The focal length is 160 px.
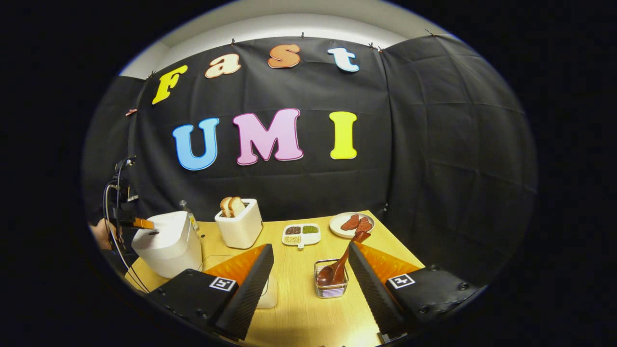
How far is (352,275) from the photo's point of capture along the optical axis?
0.353 metres

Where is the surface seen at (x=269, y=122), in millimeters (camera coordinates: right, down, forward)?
(-211, -328, 737)

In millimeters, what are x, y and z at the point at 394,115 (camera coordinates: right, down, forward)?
(561, -470, 838)

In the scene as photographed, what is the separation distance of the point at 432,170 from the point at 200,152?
1285mm

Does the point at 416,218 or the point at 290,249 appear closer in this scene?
the point at 290,249

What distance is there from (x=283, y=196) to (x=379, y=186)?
0.617 m

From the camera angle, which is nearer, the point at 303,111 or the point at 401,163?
the point at 303,111

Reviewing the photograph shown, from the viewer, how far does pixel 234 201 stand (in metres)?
0.536

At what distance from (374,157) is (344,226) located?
0.528m

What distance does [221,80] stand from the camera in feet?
2.013

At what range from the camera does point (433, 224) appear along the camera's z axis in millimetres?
628

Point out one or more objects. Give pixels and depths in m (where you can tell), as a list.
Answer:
- wooden spoon (340, 262): 0.301 m
- wooden table (299, 308)
- clear container (267, 289)
- rice cooker (168, 243)
- chopstick holder (330, 284): 0.265 m
- round plate (337, 226): 0.648 m

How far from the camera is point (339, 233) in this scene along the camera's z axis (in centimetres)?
56.7

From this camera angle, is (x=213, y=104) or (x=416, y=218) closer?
(x=213, y=104)

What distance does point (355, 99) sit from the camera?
0.791m

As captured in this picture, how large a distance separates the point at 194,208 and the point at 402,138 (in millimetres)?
1389

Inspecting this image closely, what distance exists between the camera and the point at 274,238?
1.941 ft

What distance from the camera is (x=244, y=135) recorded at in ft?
2.388
